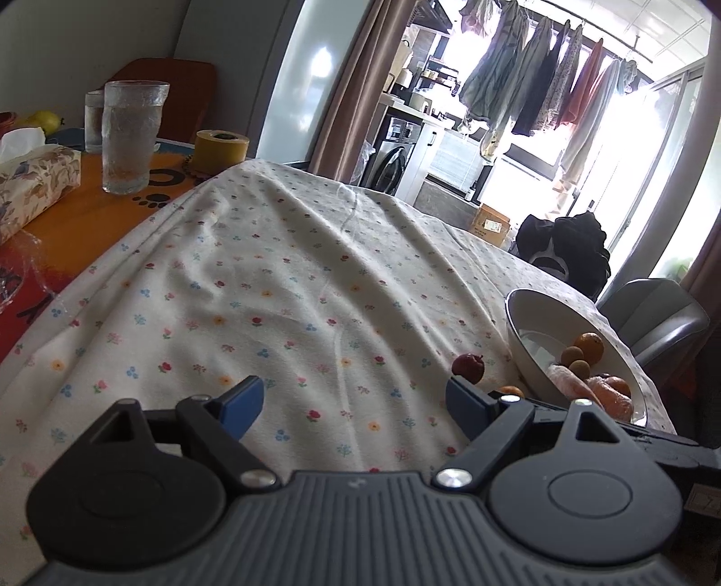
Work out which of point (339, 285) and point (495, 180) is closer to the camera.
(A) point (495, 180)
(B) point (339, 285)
(B)

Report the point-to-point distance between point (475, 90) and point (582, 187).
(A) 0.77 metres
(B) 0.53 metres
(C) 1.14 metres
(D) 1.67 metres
(C)

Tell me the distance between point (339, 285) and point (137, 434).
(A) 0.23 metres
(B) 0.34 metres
(A)

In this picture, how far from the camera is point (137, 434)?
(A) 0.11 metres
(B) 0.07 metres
(B)

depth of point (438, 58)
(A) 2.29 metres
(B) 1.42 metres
(A)

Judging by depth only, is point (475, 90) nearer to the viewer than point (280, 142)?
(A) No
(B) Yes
(A)

